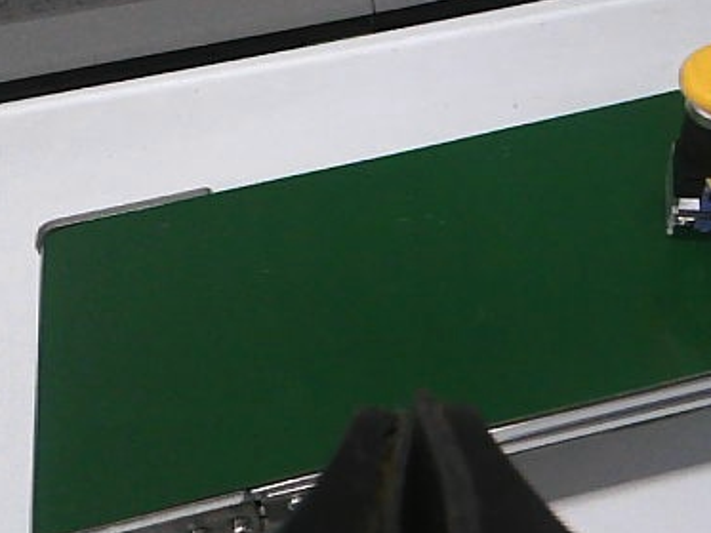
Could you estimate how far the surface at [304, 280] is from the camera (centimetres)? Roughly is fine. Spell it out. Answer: thirty-nine centimetres
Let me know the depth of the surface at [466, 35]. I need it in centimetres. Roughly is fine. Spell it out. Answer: fifty-nine centimetres
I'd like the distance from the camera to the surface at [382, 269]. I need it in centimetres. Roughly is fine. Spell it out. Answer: thirty-nine centimetres
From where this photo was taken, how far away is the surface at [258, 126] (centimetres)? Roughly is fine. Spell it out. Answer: fifty-six centimetres
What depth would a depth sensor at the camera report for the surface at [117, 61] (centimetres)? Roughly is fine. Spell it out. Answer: sixty centimetres
